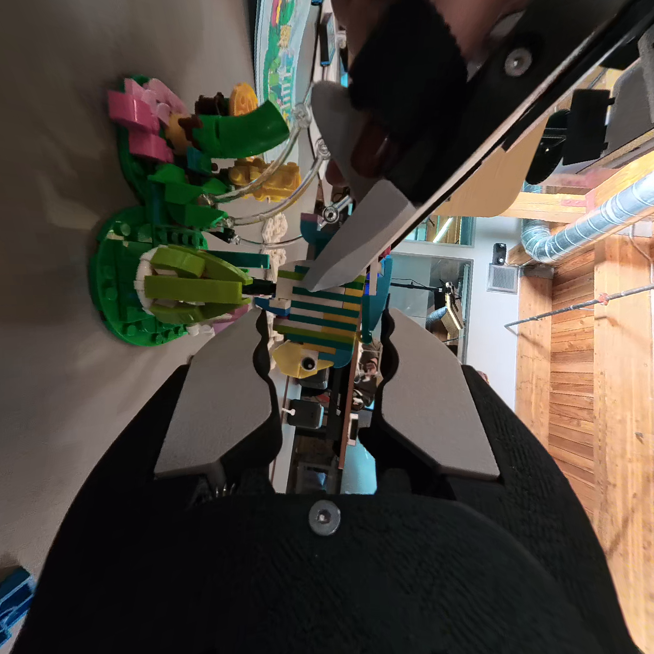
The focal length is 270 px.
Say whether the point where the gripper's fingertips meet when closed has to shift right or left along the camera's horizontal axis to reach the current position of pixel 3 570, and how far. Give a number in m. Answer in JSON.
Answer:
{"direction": "left", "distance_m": 0.099}

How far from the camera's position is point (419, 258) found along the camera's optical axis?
4.016 metres

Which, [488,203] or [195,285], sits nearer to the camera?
[195,285]

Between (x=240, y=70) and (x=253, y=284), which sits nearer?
(x=253, y=284)

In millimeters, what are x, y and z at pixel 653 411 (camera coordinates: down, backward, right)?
(714, -2314, 2754)

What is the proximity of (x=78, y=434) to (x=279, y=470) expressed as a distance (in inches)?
17.83

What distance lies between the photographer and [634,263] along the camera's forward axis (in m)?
2.527

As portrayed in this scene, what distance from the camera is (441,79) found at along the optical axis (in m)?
0.076

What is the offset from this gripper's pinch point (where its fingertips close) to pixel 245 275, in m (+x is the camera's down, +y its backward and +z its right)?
(-0.012, 0.038, -0.031)

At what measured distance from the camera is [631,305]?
8.052 feet

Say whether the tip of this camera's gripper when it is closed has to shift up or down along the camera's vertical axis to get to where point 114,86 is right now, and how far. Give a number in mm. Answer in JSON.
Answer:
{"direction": "up", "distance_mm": 79}

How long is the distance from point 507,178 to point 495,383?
3825 mm

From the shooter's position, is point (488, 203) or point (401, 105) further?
point (488, 203)

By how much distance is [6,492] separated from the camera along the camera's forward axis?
82mm

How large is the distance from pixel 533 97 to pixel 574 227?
127.82 inches

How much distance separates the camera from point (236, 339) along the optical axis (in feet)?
0.339

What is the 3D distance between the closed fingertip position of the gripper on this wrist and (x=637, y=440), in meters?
3.526

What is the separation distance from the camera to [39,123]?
0.079m

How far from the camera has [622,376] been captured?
238.9cm

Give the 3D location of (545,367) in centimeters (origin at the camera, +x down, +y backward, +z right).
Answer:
(52.6, -357.6, 285.2)

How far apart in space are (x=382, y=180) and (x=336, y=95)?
3.7 cm

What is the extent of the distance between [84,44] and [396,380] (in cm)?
14.6

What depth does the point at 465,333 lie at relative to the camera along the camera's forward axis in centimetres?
384.8

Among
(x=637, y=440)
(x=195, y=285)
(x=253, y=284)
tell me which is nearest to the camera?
(x=195, y=285)

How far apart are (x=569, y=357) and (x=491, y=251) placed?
5.430 feet

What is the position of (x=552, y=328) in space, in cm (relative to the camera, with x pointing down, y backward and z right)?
(1.6, -361.9, 297.6)

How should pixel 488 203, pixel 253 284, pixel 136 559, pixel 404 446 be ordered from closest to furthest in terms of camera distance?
pixel 136 559
pixel 404 446
pixel 253 284
pixel 488 203
